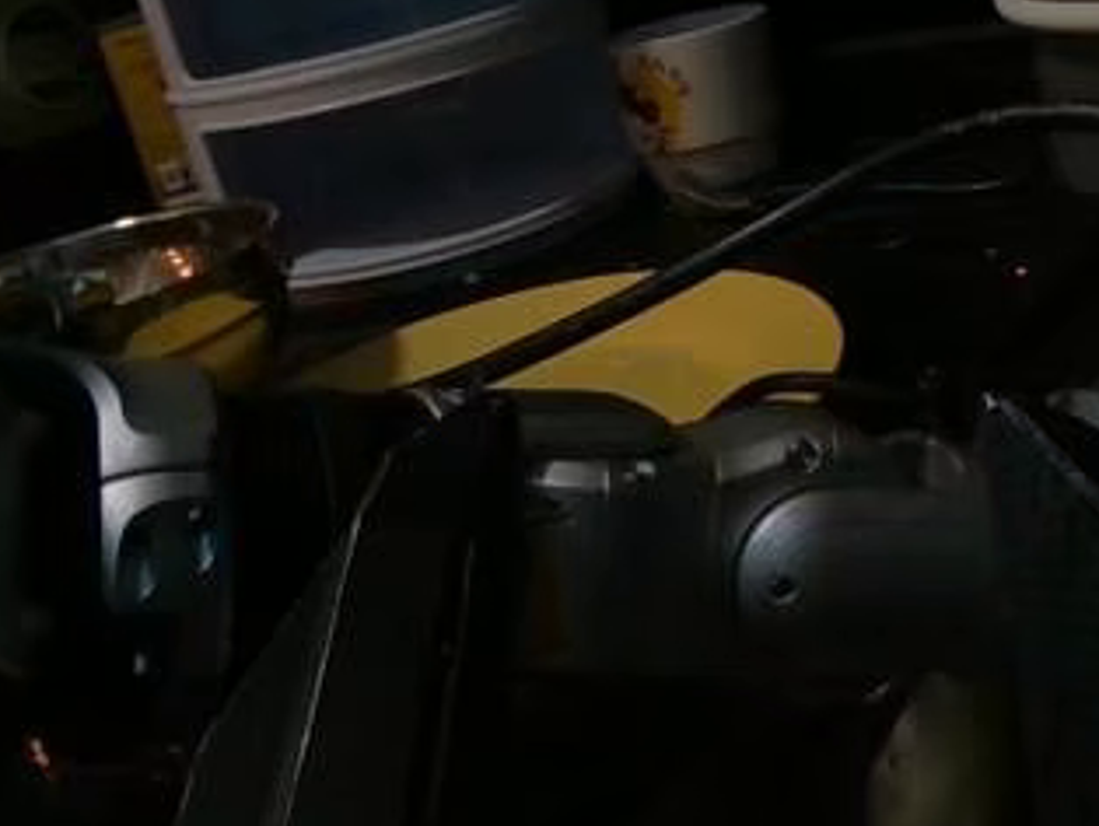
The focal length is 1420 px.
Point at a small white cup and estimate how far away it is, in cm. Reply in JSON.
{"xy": [694, 71], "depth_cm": 70.2}
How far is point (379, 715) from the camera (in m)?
0.072
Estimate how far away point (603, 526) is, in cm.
25.0
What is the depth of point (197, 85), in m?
0.684
